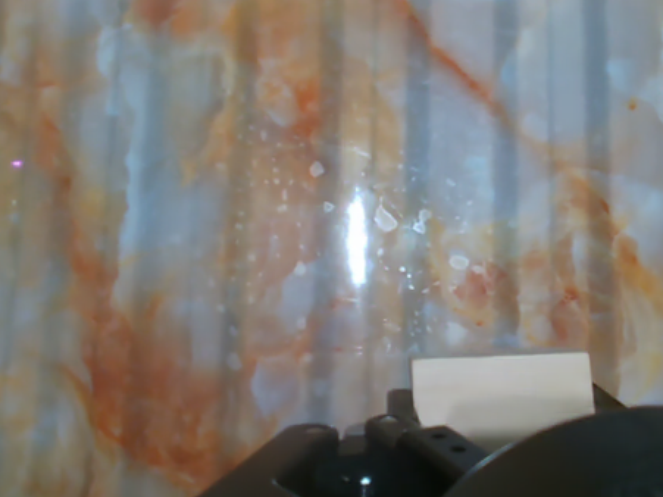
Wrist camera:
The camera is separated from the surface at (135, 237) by 34.8 centimetres.
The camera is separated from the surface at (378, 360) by 32.5 centimetres.
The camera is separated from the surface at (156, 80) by 35.8 centimetres.
